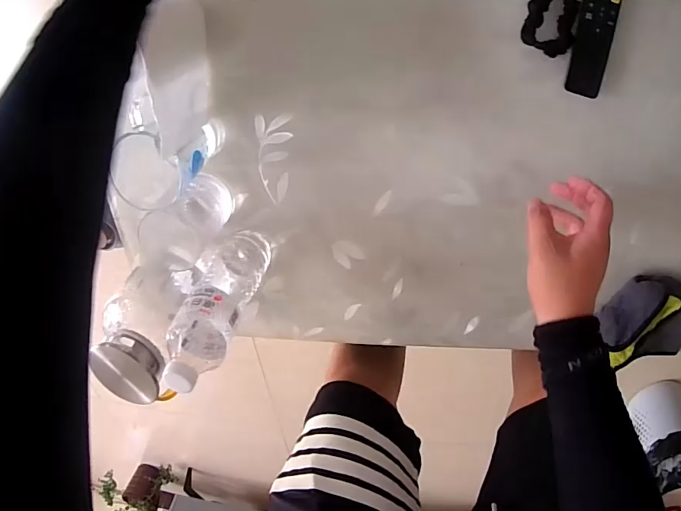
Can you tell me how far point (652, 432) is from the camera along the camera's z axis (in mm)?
953

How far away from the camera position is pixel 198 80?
43.6 cm

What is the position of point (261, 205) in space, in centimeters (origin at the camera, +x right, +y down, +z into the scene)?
(-9.3, -5.8, 54.1)

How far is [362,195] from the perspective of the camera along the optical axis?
51.7 centimetres

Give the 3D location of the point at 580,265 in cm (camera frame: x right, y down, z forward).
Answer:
(19.8, 0.7, 35.2)

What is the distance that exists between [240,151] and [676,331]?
1.957 feet

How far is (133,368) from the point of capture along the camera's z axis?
1.467 ft

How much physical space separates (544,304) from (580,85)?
0.216 m

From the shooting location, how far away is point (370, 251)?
553 millimetres

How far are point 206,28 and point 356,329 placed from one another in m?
0.416

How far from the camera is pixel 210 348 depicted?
46.8 cm

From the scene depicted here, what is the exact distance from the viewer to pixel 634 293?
47.8 centimetres

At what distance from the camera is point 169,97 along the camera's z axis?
1.232ft

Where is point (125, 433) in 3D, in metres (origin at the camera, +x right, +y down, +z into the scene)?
(-0.993, 0.802, 1.878)

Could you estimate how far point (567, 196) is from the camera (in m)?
0.412
